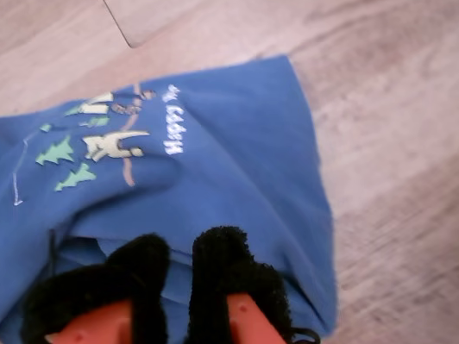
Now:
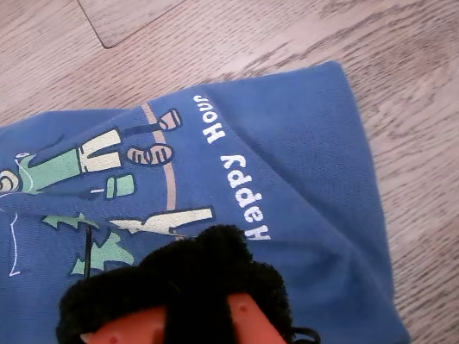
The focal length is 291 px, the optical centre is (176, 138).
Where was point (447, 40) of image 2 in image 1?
[403, 43]
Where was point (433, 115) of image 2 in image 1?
[388, 102]
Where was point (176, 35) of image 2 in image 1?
[188, 37]
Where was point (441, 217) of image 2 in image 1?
[390, 179]
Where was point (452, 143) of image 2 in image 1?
[402, 123]
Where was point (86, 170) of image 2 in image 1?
moved
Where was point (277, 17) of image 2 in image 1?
[269, 24]
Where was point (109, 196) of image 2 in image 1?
moved
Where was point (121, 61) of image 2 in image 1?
[143, 57]
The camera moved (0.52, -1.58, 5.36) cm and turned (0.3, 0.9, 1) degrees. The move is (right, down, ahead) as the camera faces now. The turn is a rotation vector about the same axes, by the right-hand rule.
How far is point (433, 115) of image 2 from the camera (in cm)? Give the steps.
In image 1: (388, 102)
Lens distortion: small
With the camera's turn undone = (388, 102) rotated by (-0.3, -0.9, -1) degrees = (380, 100)
Disparity in x = 380 - 433 = -53 px
Pixels from centre = 380 - 176 = 204 px
Depth = (focal length * move right - pixels from centre * move ahead) / disparity = (291 * 0.52 - 204 * 5.36) / (-53) = (151.32 - 1093.44) / (-53) = -942.12 / (-53) = 17.8 cm
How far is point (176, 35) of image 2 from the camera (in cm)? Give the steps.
In image 1: (188, 37)
Lens distortion: small
With the camera's turn undone = (188, 37) rotated by (-0.3, -0.9, -1) degrees = (182, 39)
Disparity in x = 182 - 176 = 6 px, too small to triangulate
Estimated depth ~ 22.0 cm
